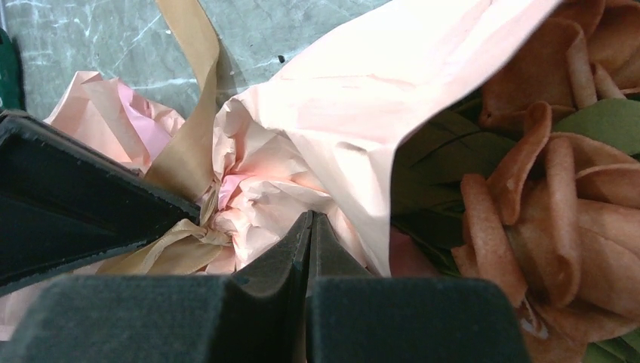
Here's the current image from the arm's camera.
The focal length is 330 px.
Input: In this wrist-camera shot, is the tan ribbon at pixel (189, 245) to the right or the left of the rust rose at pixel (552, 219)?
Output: Left.
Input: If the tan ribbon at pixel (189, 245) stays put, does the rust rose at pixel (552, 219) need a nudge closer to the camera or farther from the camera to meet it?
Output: Farther.
